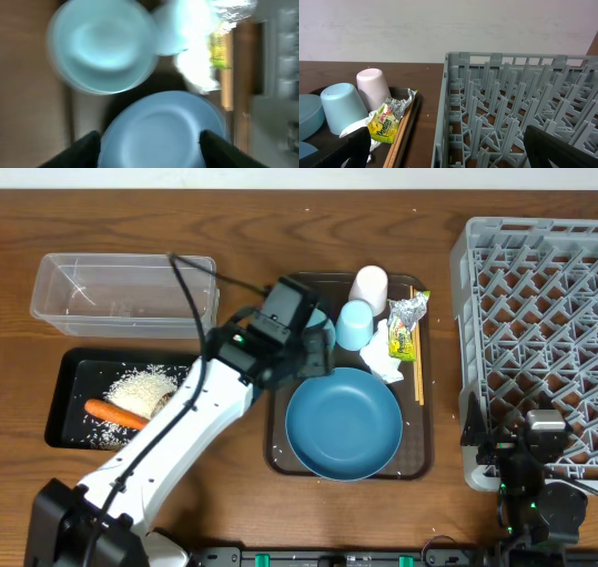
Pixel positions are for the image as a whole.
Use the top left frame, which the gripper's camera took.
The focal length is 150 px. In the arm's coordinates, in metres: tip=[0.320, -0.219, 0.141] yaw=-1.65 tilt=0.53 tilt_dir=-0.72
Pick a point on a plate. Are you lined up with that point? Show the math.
Plate: at (159, 126)
Going straight down, the gripper lands at: (118, 102)
Offset right in the picture ≈ 0.068 m
Offset up in the picture ≈ -0.043 m
Picture right, in the arm's axes = (cos(yaw), sin(yaw)) = (cos(-1.65), sin(-1.65)) = (-0.079, -0.997)
Picture up, in the arm's axes = (-sin(yaw), cos(yaw)) = (0.997, -0.079)
Move = offset right · picture right + offset up · picture up = 0.068 · (-0.079, -0.997) + (-0.043) · (0.997, -0.079) = (-0.048, -0.064) m
New position = tip + move = (0.320, -0.219) + (-0.048, -0.064) = (0.272, -0.283) m
Length of the move = √((-0.048)² + (-0.064)²) = 0.080 m
Lined up (within 0.02 m)? 0.080 ≥ 0.02, so no
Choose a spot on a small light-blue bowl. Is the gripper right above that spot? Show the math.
Small light-blue bowl: at (105, 51)
Going straight down, the gripper lands at: (118, 102)
Offset right in the picture ≈ -0.019 m
Offset up in the picture ≈ 0.076 m
Picture right, in the arm's axes = (cos(yaw), sin(yaw)) = (cos(-1.65), sin(-1.65)) = (-0.079, -0.997)
Picture up, in the arm's axes = (-sin(yaw), cos(yaw)) = (0.997, -0.079)
Move = offset right · picture right + offset up · picture up = -0.019 · (-0.079, -0.997) + 0.076 · (0.997, -0.079) = (0.077, 0.013) m
New position = tip + move = (0.320, -0.219) + (0.077, 0.013) = (0.397, -0.206) m
Length of the move = √(0.077² + 0.013²) = 0.078 m
Lined up (within 0.02 m)? 0.078 ≥ 0.02, so no
